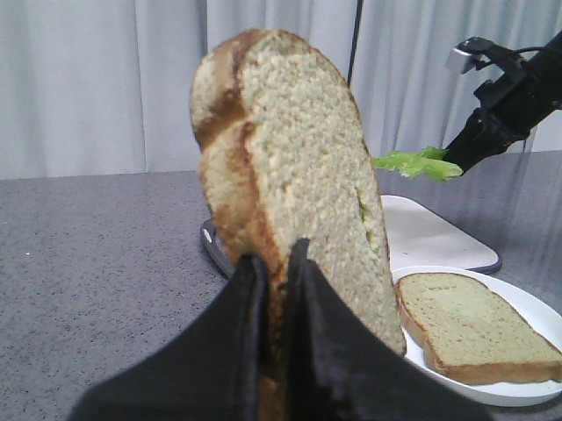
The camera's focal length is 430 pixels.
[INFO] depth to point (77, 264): 49.1 cm
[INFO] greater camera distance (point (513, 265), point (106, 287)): Point (513, 265)
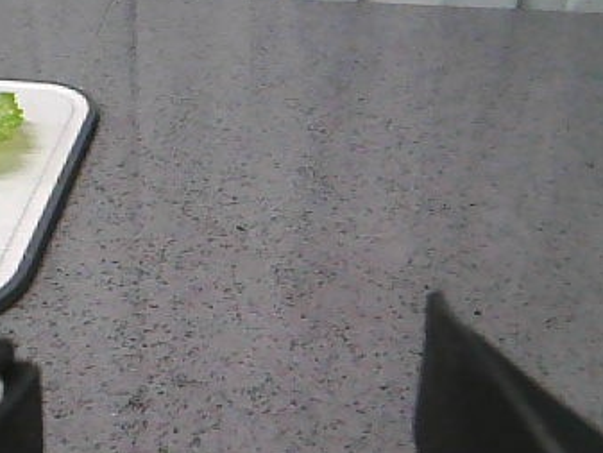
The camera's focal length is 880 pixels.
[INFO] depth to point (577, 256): 48.2 cm
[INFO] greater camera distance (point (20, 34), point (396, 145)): Point (20, 34)
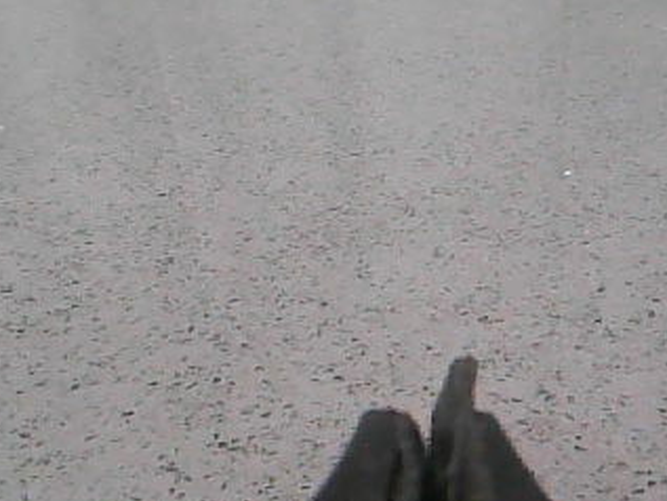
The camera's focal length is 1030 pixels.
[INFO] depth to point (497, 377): 27.5 cm
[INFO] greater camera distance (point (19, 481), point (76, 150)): Point (76, 150)
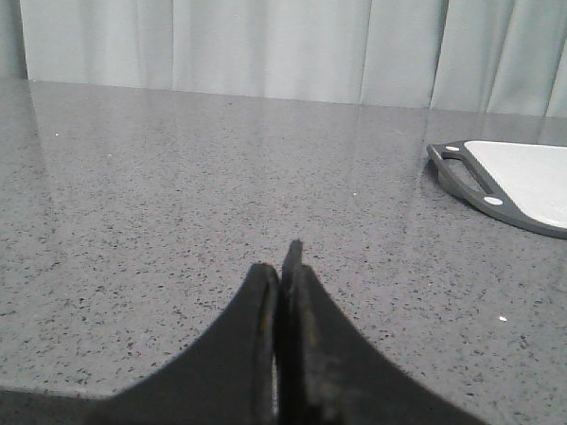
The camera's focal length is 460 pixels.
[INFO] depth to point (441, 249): 33.8 cm
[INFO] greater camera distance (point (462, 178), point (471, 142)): Point (471, 142)
